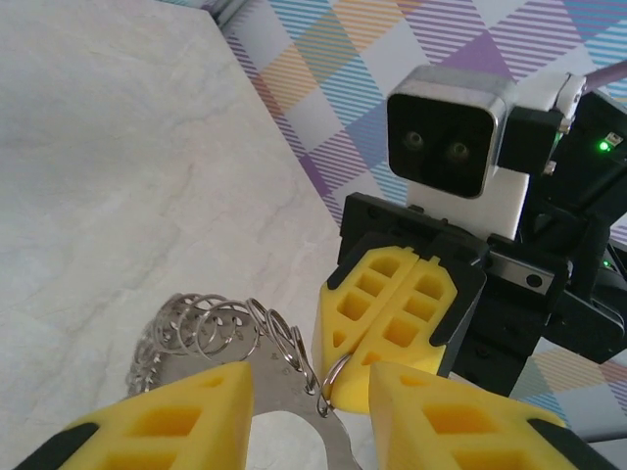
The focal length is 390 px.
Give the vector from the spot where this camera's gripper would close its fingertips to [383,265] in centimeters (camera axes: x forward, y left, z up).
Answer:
(6.5, -3.0, 2.3)

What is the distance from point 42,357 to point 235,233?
24.6cm

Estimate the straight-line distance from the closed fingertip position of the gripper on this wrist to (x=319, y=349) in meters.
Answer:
0.042

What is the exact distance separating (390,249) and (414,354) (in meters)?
0.048

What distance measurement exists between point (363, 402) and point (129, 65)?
479mm

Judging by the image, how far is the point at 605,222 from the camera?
210 mm

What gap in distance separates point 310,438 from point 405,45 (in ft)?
1.904

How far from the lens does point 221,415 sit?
0.217ft

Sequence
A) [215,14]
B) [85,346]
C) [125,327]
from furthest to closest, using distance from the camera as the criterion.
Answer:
[215,14], [125,327], [85,346]

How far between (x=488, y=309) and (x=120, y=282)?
0.299 m

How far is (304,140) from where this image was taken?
2.416 ft

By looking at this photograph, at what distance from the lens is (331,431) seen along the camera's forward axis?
12.8 cm

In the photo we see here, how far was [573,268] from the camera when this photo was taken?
8.56 inches

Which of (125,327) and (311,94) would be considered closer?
(125,327)

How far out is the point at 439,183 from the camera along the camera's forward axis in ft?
0.512

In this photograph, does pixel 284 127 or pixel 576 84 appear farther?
pixel 284 127

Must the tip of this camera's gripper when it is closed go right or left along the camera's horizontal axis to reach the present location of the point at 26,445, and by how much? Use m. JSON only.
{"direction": "left", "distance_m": 0.183}

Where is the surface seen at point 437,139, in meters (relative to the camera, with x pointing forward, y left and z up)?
(0.143, -0.048, 0.036)

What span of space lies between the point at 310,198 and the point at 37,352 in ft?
1.478

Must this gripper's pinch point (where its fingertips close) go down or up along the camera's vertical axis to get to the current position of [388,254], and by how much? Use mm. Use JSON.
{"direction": "up", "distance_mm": 28}

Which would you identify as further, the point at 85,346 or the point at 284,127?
the point at 284,127

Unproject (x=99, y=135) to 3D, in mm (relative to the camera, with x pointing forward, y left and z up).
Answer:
(385, 210, 102)

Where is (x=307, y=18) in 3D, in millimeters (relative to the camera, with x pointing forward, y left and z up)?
(654, 1, 374)

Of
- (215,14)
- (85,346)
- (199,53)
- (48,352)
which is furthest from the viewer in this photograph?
(215,14)

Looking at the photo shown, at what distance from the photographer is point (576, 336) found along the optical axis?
0.222 meters

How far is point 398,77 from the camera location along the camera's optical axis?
629mm

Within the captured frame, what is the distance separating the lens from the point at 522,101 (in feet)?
0.455
